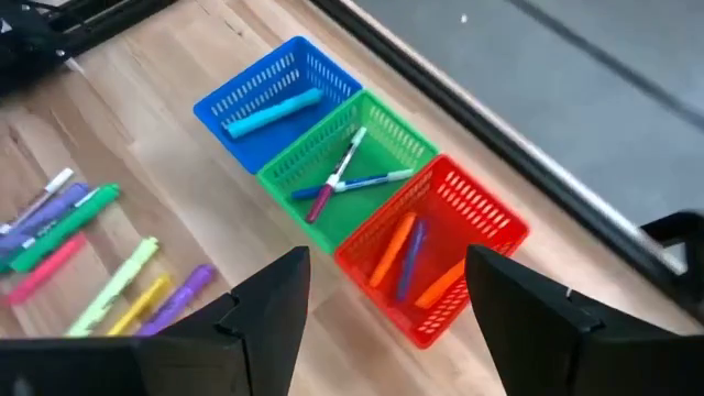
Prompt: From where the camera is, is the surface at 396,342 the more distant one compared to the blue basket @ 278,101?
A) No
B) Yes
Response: A

